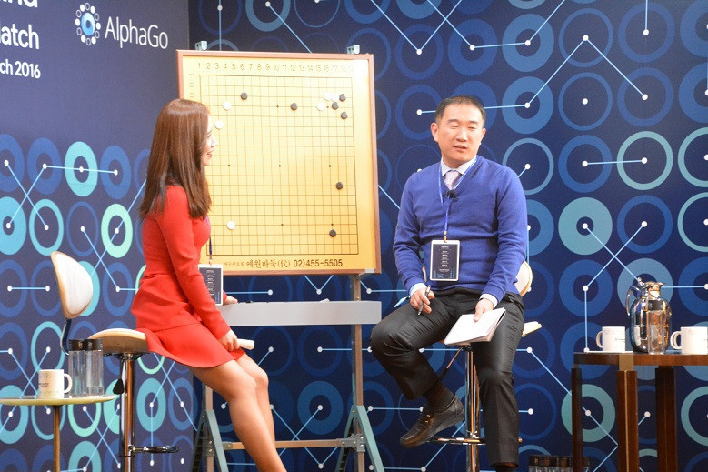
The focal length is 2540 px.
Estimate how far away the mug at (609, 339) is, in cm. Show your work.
Opposite edges: (595, 339), (626, 339)
Physical size ≈ 10.8 cm
Apparent size = 626 - 595 = 31 px
Depth = focal length * physical size / apparent size = 2540 * 10.8 / 31 = 884.9 cm
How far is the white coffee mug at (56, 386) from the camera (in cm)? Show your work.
Opposite edges: (38, 384), (71, 384)
Physical size ≈ 11.3 cm
Apparent size = 71 - 38 = 33 px
Depth = focal length * physical size / apparent size = 2540 * 11.3 / 33 = 869.8 cm
